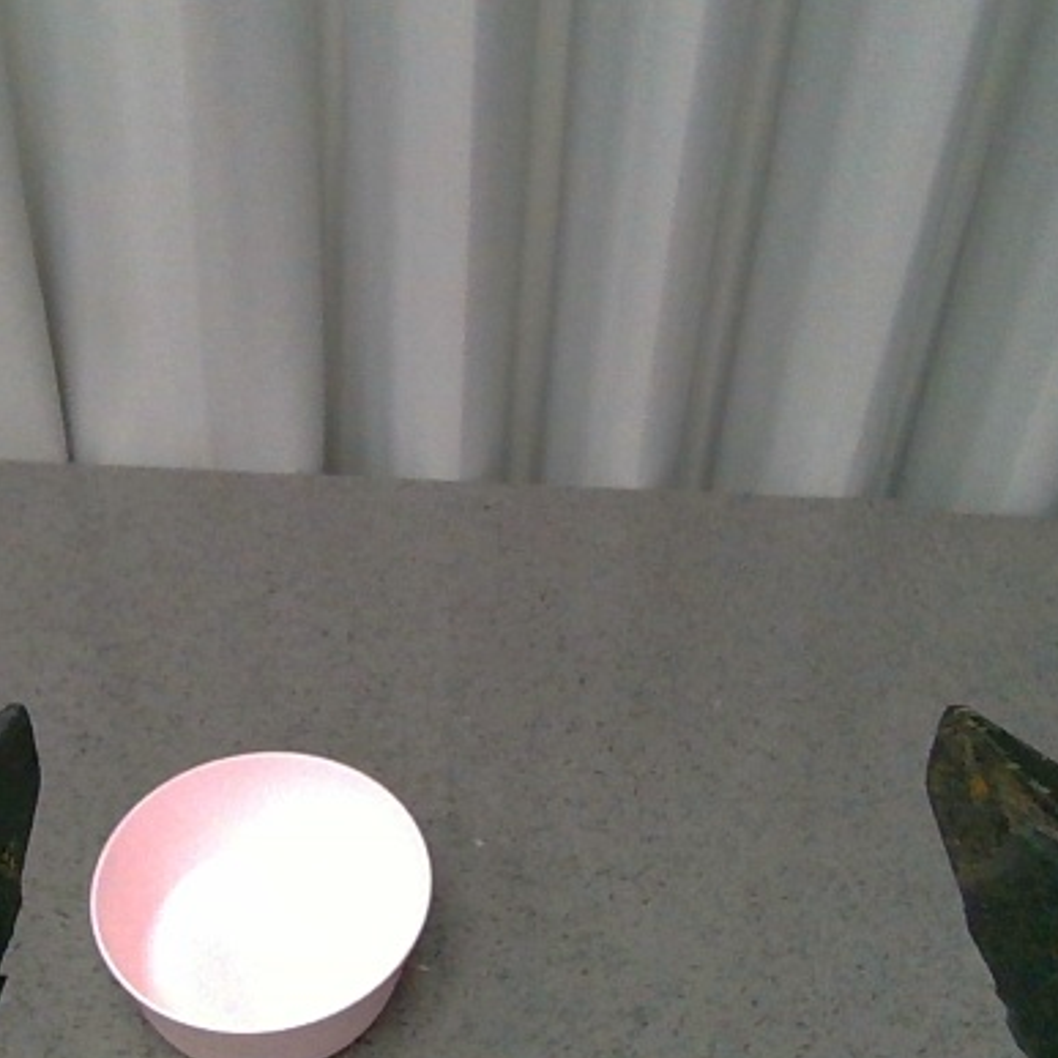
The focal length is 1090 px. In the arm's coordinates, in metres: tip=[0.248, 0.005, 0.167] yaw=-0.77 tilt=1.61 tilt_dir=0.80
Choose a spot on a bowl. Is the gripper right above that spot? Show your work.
Bowl: pixel (266, 911)
Where the gripper would land: below the image
Gap right in the image ≈ -0.057 m
Gap up in the image ≈ 0.224 m
Image right, in the arm's axes = (cos(yaw), sin(yaw)) = (cos(-0.77), sin(-0.77)) = (0.718, -0.696)
Image up, in the arm's axes = (-sin(yaw), cos(yaw)) = (0.696, 0.718)
Move = gap right × image right + gap up × image up = -0.057 × (0.718, -0.696) + 0.224 × (0.696, 0.718) = (0.115, 0.201) m
New position = tip + move = (0.248, 0.005) + (0.115, 0.201) = (0.363, 0.206) m
Length of the move = √(0.115² + 0.201²) = 0.232 m
Lined up (within 0.02 m)? 0.232 ≥ 0.02, so no
